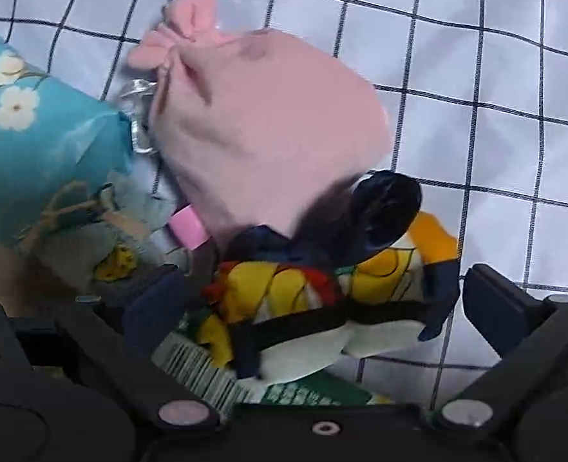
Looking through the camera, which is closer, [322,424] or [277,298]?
[322,424]

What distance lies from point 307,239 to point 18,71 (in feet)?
0.429

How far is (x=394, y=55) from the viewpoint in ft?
0.691

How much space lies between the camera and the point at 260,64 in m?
0.166

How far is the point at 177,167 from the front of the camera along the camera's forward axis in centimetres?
18.1

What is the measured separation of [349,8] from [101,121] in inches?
4.98

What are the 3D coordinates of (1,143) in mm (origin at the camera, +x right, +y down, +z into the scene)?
(-106, -28, 156)

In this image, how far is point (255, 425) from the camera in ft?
0.210

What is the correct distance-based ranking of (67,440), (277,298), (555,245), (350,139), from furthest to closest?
1. (555,245)
2. (350,139)
3. (277,298)
4. (67,440)

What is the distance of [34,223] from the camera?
0.513 ft

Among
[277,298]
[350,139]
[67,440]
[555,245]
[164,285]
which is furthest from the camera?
[555,245]

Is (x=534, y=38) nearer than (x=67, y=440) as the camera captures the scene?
No

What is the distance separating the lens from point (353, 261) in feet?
0.542

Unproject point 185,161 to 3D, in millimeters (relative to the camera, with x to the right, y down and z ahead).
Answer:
(-37, -25, 177)

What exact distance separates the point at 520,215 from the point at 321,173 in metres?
0.099

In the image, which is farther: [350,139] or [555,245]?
[555,245]

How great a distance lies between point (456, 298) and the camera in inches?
7.12

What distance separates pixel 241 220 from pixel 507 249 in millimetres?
118

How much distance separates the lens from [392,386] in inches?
7.82

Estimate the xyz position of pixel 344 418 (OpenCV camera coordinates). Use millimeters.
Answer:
(8, 27, 65)

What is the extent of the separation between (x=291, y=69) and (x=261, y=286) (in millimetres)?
78

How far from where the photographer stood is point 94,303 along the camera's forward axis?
0.102 metres

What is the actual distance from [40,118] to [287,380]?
0.420ft
